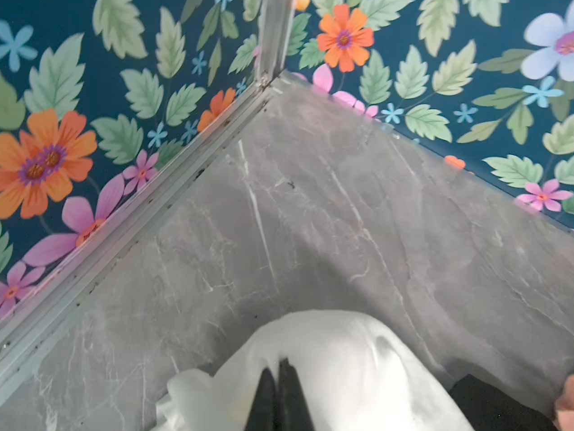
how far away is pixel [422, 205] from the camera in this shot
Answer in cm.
42.0 centimetres

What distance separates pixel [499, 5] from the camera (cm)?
35.0 centimetres

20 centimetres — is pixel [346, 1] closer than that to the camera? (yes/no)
no

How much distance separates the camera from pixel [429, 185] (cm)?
44.1 centimetres

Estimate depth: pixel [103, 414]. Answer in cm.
24.4 centimetres

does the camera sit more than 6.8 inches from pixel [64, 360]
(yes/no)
yes

